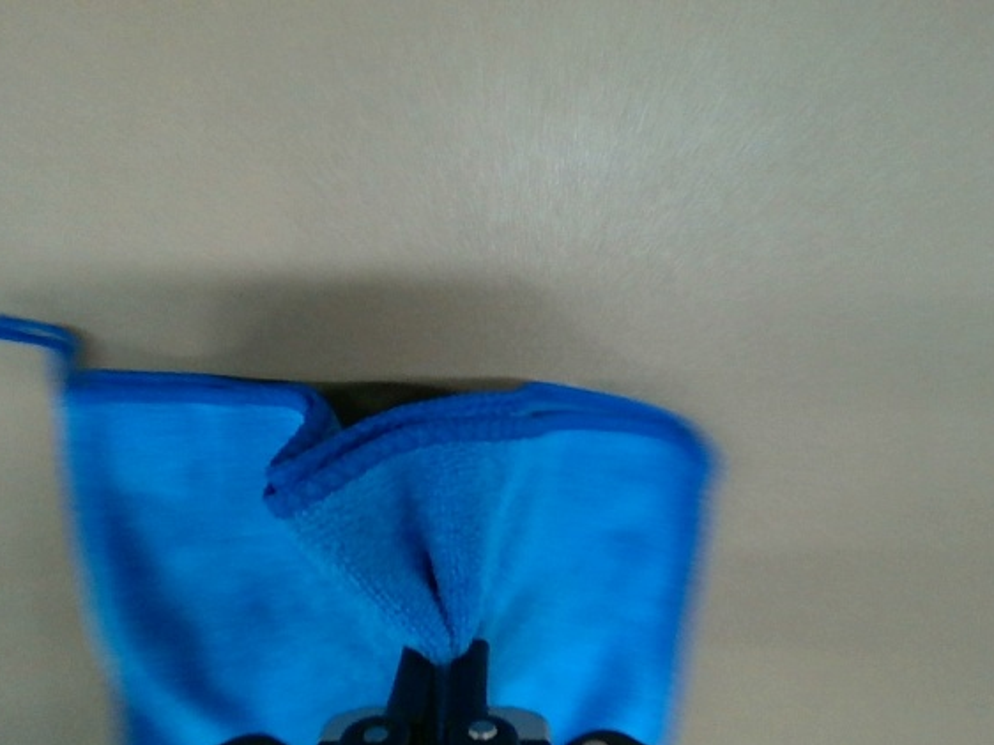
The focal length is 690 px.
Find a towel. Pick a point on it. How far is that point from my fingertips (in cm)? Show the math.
Where the fingertips would meet: at (445, 676), depth ≈ 16.4 cm
Towel: at (267, 544), depth ≈ 19.8 cm
Ahead = object depth − fingertip depth = 19.8 − 16.4 = 3.4 cm
Right of the fingertips ≈ -5.4 cm
Down from the fingertips ≈ -2.6 cm
Straight-line distance = √(ahead² + right² + down²) = √(3.4² + (-5.4)² + (-2.6)²) = 6.9 cm
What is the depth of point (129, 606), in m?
0.202
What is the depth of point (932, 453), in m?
0.205
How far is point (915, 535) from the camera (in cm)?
21.1
